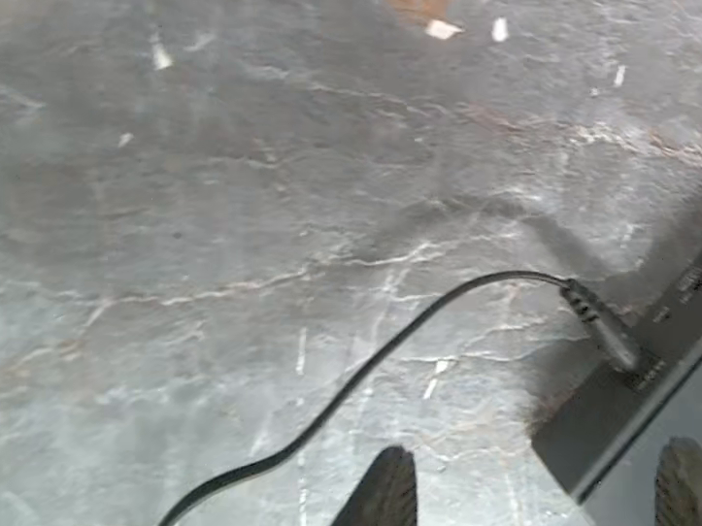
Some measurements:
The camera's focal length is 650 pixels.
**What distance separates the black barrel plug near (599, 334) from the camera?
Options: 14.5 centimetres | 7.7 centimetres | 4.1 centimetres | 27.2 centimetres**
14.5 centimetres

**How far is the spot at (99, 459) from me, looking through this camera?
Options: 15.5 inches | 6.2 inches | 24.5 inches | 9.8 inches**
6.2 inches

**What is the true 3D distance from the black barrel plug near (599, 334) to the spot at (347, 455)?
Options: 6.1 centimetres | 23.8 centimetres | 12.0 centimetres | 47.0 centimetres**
6.1 centimetres

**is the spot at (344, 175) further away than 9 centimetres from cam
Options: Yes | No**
Yes

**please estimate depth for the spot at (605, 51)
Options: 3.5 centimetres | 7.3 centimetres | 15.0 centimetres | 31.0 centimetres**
15.0 centimetres

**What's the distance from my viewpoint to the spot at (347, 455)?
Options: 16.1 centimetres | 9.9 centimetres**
16.1 centimetres

